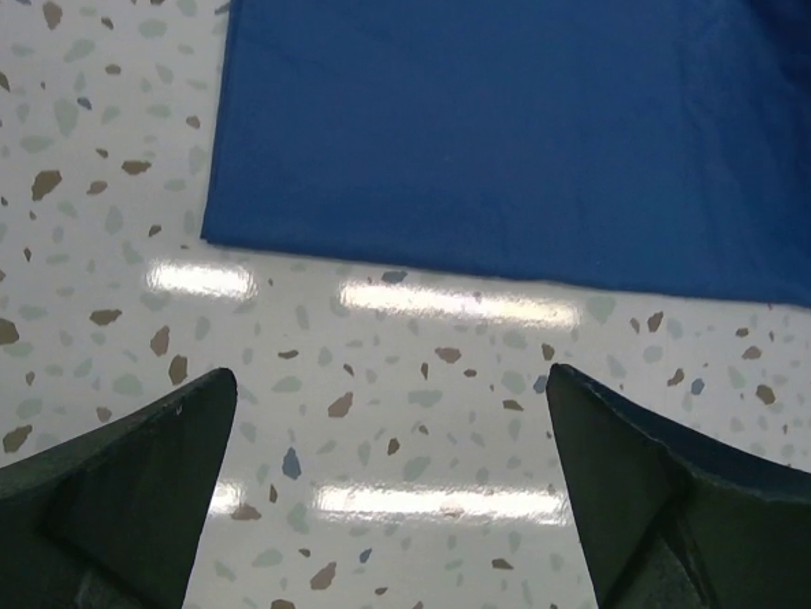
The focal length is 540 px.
For the fingertips to be even with the blue cloth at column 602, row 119, the arm must advance 33 centimetres.
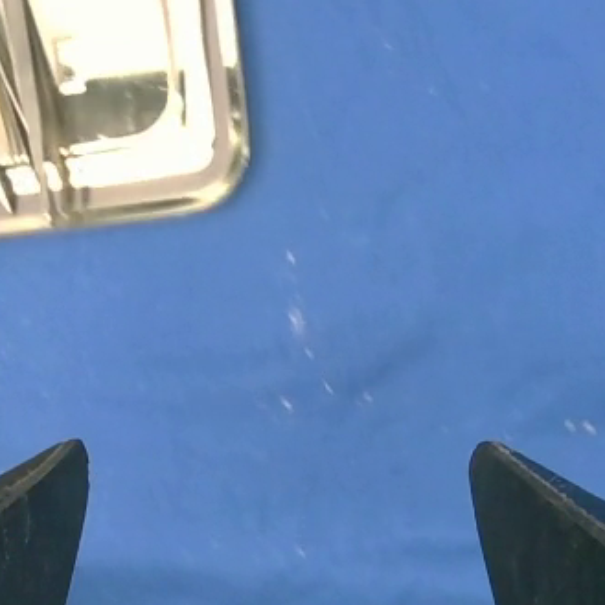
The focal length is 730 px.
For the fingertips to be even with the small shiny rectangular steel tray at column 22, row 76, the arm must advance 27 centimetres.
